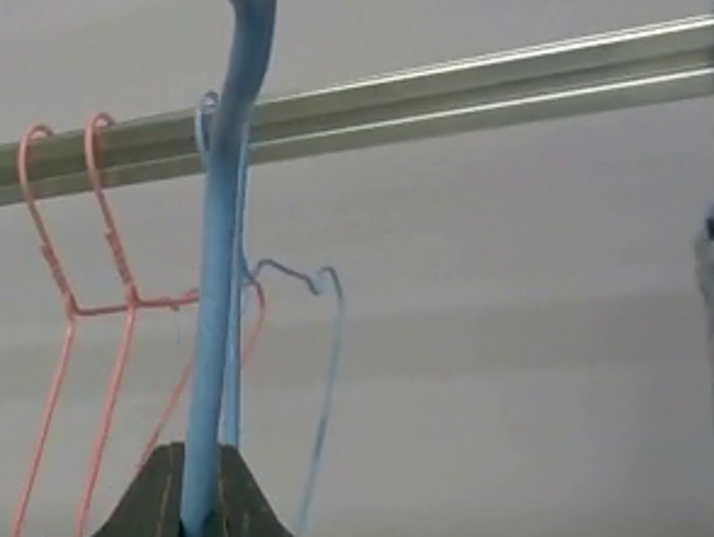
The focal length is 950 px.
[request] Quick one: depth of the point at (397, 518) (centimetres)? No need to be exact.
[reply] Looks like 89cm.
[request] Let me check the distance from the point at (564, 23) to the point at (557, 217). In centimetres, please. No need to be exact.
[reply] Best guess: 15cm.
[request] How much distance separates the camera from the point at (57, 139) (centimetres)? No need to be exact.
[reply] It's roughly 47cm from the lens.
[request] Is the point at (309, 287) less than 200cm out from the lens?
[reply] Yep.
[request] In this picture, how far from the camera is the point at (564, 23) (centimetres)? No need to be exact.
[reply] Looks like 69cm.
